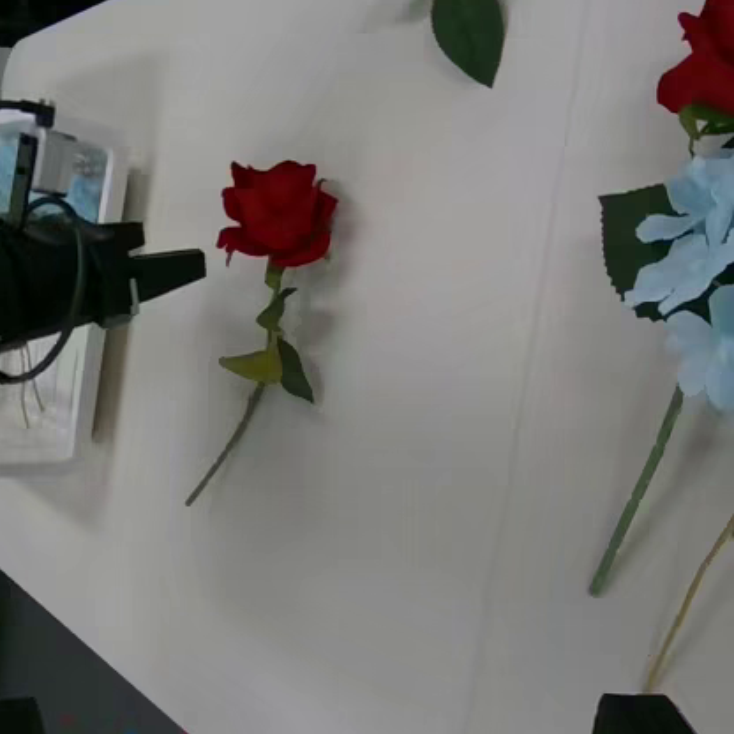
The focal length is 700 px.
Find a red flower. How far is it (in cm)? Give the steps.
Location: (284, 214)
Edge pixels: (224, 205), (331, 220)
Size in the image = sqrt((331 - 224)^2 + (220 - 205)^2) = 108 px
Actual size ≈ 8.5 cm
Depth = focal length * actual size / size in the image = 700 * 8.5 / 108 = 55.1 cm
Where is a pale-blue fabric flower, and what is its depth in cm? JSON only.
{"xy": [706, 193], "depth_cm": 28.4}
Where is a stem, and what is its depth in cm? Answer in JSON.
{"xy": [597, 586], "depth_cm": 37.6}
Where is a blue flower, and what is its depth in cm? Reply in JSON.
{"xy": [706, 359], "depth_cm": 26.9}
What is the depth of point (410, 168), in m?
0.48
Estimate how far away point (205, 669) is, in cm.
61.1
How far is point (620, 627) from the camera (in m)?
0.37
